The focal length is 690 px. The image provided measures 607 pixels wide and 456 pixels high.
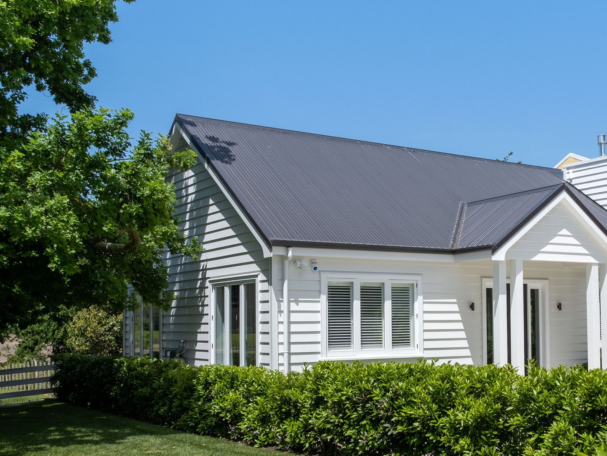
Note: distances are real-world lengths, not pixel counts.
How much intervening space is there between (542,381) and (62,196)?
343 inches

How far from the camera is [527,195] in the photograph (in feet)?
52.0

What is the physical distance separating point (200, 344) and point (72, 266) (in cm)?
465

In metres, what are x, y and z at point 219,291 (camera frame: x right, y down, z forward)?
(-1.84, 1.45, 15.88)

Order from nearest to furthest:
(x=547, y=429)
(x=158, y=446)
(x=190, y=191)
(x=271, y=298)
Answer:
1. (x=547, y=429)
2. (x=158, y=446)
3. (x=271, y=298)
4. (x=190, y=191)

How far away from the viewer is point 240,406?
11.7 metres

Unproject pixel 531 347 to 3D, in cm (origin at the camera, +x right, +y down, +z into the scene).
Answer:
(592, 308, 1704)

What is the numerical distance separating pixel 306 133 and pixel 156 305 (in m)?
6.29

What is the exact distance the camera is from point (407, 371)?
913cm

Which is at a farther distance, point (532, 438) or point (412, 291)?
point (412, 291)

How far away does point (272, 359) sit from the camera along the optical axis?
532 inches

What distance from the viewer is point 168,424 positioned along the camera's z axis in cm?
1388

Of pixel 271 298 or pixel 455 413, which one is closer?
pixel 455 413

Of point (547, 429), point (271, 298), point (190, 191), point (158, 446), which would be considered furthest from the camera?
point (190, 191)

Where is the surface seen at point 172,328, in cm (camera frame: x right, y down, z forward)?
(-316, 252, 1756)

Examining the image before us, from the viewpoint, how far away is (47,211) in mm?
12343

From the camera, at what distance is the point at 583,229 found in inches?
606

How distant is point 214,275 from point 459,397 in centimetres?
884

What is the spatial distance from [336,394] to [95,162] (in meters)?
6.45

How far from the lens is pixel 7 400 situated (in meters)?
20.0

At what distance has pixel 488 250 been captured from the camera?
14255 millimetres

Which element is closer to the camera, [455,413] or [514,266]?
[455,413]

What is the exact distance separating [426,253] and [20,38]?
8.62 meters
